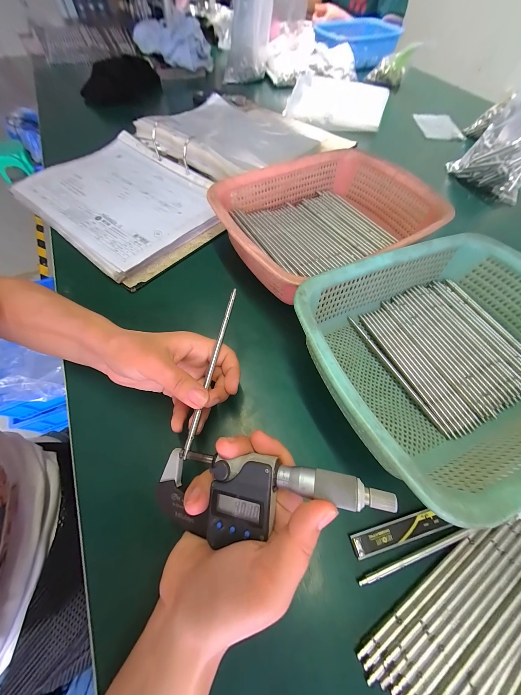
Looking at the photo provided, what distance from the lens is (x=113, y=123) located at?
590mm

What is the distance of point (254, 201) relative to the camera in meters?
0.363

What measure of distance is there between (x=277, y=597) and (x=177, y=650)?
5.7 cm

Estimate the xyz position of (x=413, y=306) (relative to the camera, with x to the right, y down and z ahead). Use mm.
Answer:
(199, -54, 300)

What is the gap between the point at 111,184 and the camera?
0.397 m

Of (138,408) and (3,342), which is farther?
(3,342)

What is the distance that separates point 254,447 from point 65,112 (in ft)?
3.175

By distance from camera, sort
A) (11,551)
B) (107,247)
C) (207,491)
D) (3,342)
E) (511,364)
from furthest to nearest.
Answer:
(3,342) → (107,247) → (511,364) → (11,551) → (207,491)

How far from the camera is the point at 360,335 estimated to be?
0.956ft

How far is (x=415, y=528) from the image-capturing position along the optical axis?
0.197 meters

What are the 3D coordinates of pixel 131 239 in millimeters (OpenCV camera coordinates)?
(-187, -156, 333)

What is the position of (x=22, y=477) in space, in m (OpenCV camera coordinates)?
(-0.254, 0.139, 0.246)

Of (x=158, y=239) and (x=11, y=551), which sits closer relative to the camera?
(x=11, y=551)

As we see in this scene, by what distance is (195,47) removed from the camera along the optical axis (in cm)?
63.0

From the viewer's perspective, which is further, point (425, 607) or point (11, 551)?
point (11, 551)

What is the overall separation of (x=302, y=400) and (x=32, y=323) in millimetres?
278

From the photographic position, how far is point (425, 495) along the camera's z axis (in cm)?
14.0

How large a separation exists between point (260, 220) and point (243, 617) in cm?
38.6

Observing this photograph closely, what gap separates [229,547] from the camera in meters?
0.135

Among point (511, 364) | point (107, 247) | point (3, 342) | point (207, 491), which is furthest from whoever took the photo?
point (3, 342)

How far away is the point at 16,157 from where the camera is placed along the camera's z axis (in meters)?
1.260

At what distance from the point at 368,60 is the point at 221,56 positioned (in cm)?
47.7

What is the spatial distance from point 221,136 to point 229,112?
0.280 ft
